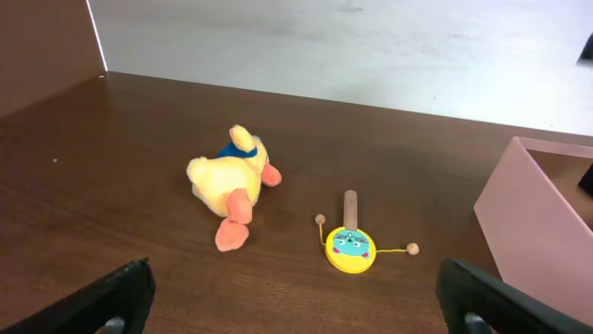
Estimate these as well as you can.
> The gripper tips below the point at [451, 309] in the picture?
No.
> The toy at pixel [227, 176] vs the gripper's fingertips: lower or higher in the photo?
The toy at pixel [227, 176] is higher in the photo.
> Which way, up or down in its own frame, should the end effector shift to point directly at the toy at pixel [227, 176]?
It's down in the gripper's frame.
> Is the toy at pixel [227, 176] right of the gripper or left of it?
My answer: left.
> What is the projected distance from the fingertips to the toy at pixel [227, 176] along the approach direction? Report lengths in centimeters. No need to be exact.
About 20 cm.
